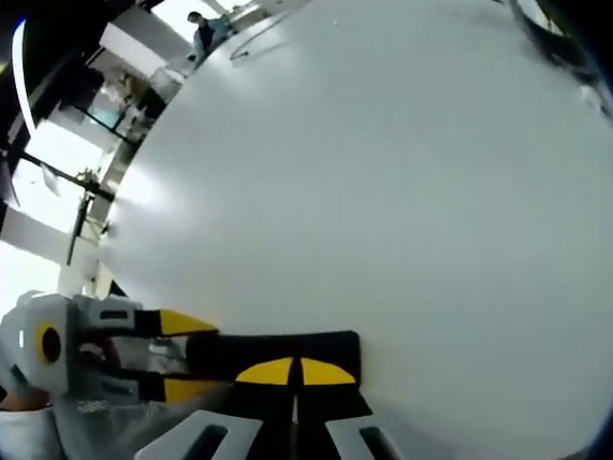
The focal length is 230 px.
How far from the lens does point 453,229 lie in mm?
120

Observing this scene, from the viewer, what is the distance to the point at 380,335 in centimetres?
11.8

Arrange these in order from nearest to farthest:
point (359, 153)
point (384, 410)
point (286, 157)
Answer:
point (384, 410) < point (359, 153) < point (286, 157)

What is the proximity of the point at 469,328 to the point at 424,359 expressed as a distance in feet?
0.104

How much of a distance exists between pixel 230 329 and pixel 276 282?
5.9cm

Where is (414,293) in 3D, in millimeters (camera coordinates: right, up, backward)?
(64, -36, -119)

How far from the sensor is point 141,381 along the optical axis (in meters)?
0.086

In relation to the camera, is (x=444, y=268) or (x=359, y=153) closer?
(x=444, y=268)

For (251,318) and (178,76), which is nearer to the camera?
(251,318)

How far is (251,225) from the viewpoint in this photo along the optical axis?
197 mm

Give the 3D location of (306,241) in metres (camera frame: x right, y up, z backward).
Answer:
(0.000, -0.008, -0.166)

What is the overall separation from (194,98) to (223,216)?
0.510m

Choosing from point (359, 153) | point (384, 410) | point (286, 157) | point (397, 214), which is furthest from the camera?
point (286, 157)

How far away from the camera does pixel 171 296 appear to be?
219 mm

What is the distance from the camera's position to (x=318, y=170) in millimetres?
186

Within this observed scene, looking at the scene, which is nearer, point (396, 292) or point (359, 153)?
point (396, 292)

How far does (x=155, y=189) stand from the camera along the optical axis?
0.363m

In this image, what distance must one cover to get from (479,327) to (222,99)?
492 mm

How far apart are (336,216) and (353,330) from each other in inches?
3.11

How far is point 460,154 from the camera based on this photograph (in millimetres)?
134

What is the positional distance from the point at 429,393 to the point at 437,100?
226 millimetres

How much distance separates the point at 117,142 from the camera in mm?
1666

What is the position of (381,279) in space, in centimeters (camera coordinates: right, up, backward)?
(4.6, -3.0, -13.1)
